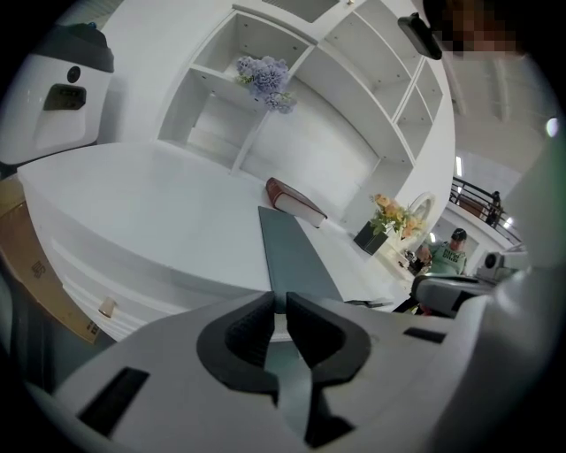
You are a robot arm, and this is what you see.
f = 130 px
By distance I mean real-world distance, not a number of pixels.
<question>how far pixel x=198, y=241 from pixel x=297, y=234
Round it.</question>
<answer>0.16 meters</answer>
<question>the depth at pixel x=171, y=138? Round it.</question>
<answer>0.34 meters</answer>
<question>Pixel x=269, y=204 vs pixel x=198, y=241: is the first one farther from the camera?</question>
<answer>Yes</answer>
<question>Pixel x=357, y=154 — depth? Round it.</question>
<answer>0.67 meters</answer>
